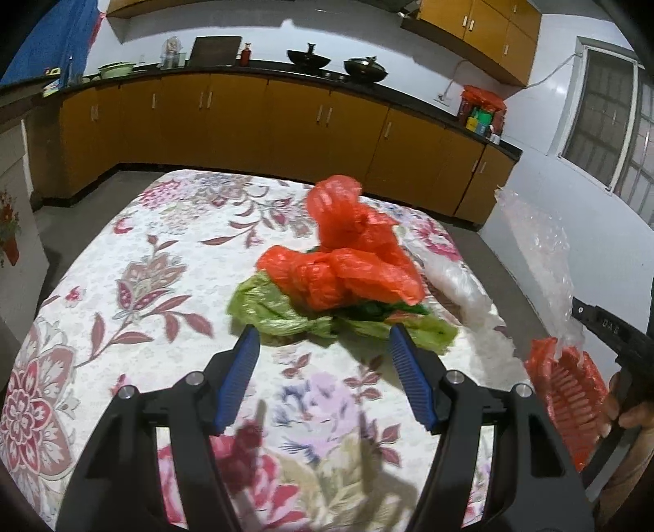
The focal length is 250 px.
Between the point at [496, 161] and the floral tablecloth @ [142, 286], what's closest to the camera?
The floral tablecloth @ [142, 286]
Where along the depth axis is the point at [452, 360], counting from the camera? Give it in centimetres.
21.5 centimetres
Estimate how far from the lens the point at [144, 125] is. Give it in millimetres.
1171 millimetres
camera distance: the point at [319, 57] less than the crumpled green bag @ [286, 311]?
Nope
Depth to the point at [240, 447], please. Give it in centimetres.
12.3 centimetres
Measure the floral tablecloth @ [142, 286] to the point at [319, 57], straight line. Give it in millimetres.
1711 millimetres
